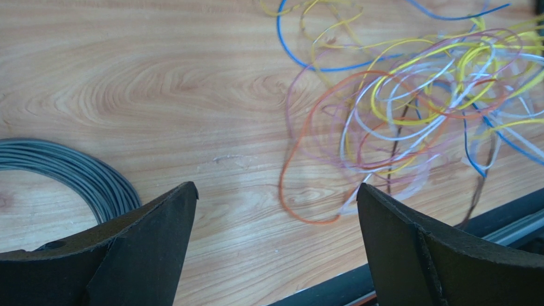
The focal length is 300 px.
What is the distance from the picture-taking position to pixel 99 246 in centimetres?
7.2

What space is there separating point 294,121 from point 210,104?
7.1 centimetres

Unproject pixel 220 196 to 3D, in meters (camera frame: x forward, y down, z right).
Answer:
(0.223, 0.032, -0.038)

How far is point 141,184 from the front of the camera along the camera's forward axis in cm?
20.1

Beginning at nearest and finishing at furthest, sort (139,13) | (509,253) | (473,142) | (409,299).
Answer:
1. (509,253)
2. (409,299)
3. (139,13)
4. (473,142)

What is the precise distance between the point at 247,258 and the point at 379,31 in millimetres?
250

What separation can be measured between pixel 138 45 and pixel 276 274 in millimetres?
195

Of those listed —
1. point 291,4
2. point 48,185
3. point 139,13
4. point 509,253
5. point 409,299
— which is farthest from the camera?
point 291,4

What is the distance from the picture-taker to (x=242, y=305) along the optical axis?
22.3cm

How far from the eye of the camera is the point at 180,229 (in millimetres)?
126

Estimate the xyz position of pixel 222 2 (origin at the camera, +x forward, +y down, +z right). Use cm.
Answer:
(23.4, -11.7, -3.8)

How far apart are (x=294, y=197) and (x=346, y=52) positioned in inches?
5.69

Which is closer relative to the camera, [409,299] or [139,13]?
[409,299]

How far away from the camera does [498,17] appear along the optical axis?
1.309 ft

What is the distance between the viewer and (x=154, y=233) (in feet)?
0.33

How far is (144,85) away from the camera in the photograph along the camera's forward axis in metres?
0.21

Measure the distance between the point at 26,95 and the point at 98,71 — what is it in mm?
41

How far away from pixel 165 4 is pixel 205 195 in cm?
13.9

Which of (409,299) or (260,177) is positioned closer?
(409,299)

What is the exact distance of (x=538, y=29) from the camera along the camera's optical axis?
17.28 inches

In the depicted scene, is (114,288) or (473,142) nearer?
(114,288)

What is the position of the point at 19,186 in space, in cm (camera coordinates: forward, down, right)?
(17.4, 1.9, -14.4)

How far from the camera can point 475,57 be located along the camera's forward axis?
364 millimetres
